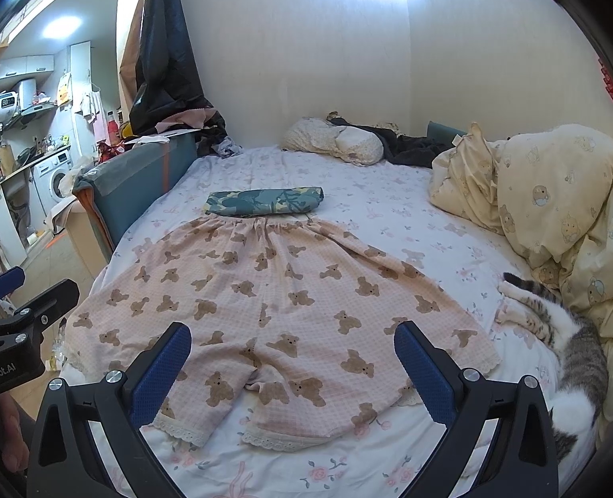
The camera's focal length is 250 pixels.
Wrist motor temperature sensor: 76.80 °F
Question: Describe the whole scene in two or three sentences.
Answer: A garment is spread out on a bed, with bedding piled around the edges and a cat lying on the right. In the background on the left is a kitchen area with a washing machine and cabinets. Parts of a black and blue gripper are visible in the foreground.

Question: Okay, the folded green patterned cloth at pixel (265, 202) versus the surface at (257, 57): which one's closer to the camera?
Answer: the folded green patterned cloth at pixel (265, 202)

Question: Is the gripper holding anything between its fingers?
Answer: No, the gripper's fingers are open with nothing held between them.

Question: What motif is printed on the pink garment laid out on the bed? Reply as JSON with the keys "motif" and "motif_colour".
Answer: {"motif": "teddy bears", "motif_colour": "brown"}

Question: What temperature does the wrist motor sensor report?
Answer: 76.80 °F

Question: Which of the surface at (298, 329) or the surface at (231, 243) is the shorter distance from the camera?
Answer: the surface at (298, 329)

Question: What's the camera depth reading for the pillow at pixel (335, 142)?
Answer: 1125 millimeters

Question: Would the surface at (391, 122) be farther from the viewpoint than the surface at (93, 265)?
Answer: yes

